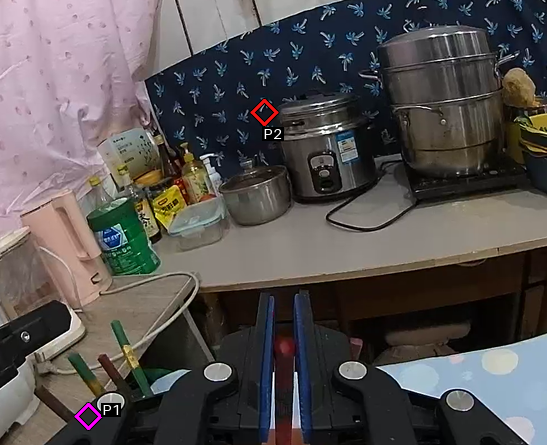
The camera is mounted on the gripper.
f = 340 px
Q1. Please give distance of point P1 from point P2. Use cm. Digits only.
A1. 113.4

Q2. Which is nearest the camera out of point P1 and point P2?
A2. point P1

